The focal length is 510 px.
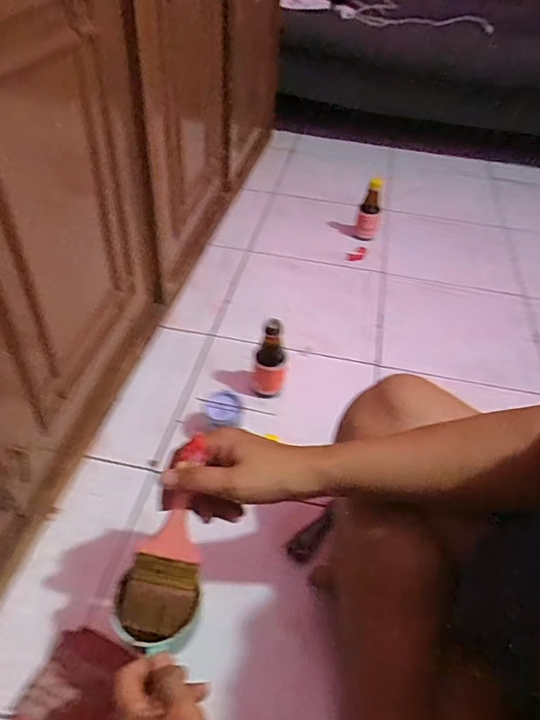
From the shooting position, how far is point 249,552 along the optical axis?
0.627 meters

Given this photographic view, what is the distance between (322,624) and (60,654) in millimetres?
283

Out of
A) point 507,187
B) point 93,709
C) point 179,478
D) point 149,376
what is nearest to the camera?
point 179,478

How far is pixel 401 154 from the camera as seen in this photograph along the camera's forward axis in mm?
1685

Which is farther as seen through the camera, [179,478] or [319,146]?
[319,146]

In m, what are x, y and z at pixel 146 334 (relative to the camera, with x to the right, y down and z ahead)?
(-0.222, -0.046, 0.920)

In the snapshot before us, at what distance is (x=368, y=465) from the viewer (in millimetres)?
448

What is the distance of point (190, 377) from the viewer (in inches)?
33.31

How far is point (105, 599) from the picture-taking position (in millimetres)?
581

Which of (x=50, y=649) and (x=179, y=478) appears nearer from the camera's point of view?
(x=179, y=478)

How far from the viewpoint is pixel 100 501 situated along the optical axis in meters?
0.672

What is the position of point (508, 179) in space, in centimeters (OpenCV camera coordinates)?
(77.0, -58.2, 164.4)

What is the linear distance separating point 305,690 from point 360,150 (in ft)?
5.026

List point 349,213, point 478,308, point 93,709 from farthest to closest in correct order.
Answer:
point 349,213 > point 478,308 > point 93,709

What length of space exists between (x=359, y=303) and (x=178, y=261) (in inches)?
14.45

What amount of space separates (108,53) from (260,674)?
73.9 cm

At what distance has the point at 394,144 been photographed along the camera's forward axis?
1751 millimetres

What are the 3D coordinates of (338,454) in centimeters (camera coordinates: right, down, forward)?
(6.1, 8.4, 45.1)

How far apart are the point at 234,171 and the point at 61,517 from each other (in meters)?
1.022

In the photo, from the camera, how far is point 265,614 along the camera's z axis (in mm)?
593

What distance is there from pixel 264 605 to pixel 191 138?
0.903m

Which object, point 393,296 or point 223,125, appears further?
point 223,125

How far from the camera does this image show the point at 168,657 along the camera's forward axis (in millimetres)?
422
